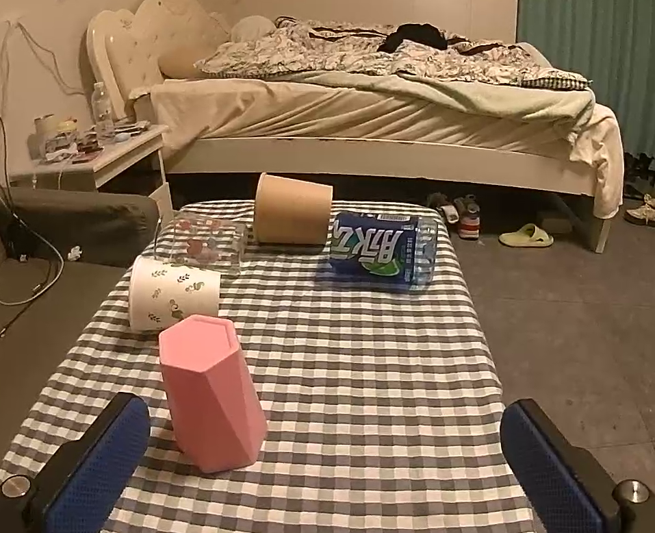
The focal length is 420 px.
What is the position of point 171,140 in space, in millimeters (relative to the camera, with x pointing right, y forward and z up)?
(-595, 1488, 482)

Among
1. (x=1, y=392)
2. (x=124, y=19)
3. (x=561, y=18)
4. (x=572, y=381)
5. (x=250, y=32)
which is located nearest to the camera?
(x=1, y=392)

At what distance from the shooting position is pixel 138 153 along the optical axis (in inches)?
50.48

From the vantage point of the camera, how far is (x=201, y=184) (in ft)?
5.993

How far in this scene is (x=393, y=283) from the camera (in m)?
0.450

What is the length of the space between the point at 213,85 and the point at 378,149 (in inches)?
26.87

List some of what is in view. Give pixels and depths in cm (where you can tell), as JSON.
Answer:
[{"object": "blue cup", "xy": [382, 246], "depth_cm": 42.4}, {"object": "brown paper cup", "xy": [293, 211], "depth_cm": 48.0}, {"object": "clear glass", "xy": [204, 245]}, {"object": "pink faceted cup", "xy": [211, 390], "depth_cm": 22.3}, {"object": "bed", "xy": [382, 105], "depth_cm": 139.2}, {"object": "white leaf-print cup", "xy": [174, 291], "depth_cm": 35.0}]

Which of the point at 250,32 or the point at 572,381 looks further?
the point at 250,32

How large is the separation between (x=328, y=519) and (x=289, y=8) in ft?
9.806

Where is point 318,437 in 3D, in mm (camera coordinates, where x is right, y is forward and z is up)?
(-6, 285, -122)

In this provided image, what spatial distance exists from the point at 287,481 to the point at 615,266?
1720 millimetres

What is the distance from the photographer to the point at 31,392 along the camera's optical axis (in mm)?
553

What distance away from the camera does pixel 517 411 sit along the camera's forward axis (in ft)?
0.312

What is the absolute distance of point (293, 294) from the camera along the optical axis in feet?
1.430

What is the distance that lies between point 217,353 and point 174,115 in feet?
4.931

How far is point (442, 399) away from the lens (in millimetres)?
311

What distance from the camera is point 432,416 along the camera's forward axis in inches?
11.72

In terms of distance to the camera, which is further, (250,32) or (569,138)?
(250,32)
